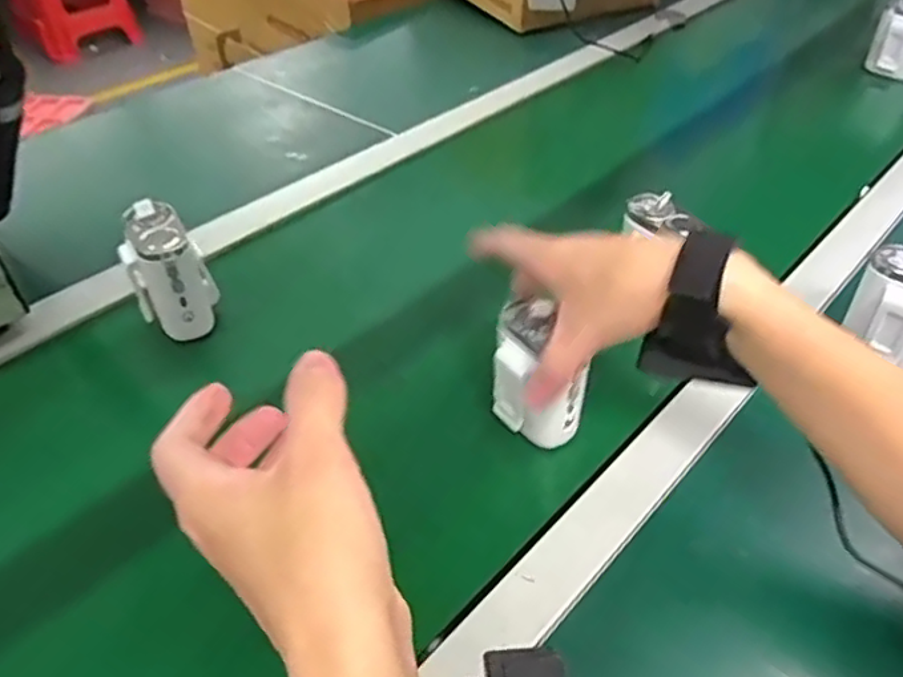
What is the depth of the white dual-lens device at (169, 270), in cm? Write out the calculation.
Edges: (135, 202), (199, 340)
Physical size ≈ 11.5 cm
Size in pixels = √((199 - 135)² + (340 - 202)²) = 152 px
Focal length ≈ 740 px
Depth = focal length × physical size / size in pixels = 740 × 11.5 / 152 = 56.0 cm
